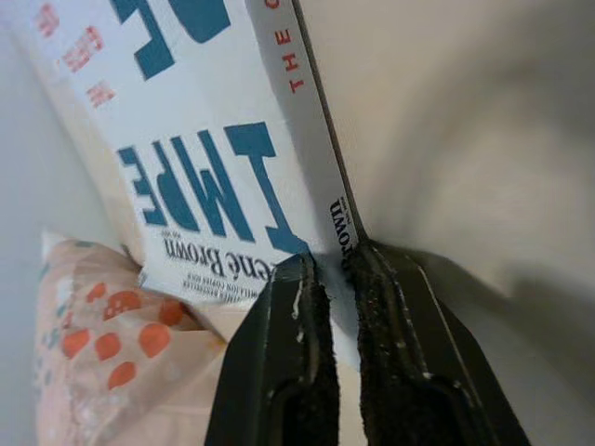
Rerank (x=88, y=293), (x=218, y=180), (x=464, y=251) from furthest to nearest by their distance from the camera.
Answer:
(x=88, y=293)
(x=218, y=180)
(x=464, y=251)

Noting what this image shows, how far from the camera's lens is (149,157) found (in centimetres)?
16.1

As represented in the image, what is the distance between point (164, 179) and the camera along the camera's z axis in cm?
16.0

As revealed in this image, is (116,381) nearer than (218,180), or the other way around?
(218,180)

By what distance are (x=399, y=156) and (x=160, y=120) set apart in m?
0.09

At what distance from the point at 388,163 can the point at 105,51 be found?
0.371 ft

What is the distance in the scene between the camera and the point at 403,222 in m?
0.09

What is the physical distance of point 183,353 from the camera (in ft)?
0.98

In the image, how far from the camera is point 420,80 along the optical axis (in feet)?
0.23

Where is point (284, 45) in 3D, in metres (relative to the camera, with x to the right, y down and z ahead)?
(-0.003, -0.037, 0.080)

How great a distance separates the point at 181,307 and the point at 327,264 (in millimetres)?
314

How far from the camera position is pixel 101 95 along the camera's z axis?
163 millimetres

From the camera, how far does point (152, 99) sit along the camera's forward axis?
0.428 ft

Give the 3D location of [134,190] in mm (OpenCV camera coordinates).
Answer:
(-86, -16, 196)

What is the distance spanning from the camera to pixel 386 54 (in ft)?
0.24

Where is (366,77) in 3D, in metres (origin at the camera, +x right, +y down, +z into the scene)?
(0.014, -0.031, 0.081)

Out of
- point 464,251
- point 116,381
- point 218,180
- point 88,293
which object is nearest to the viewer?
point 464,251

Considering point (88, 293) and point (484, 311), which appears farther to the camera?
point (88, 293)

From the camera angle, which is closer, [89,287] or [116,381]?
[116,381]

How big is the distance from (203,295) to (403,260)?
144 millimetres

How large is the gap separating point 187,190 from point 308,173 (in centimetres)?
7.4

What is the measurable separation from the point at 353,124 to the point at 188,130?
0.200ft

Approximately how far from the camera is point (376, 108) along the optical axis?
0.08m
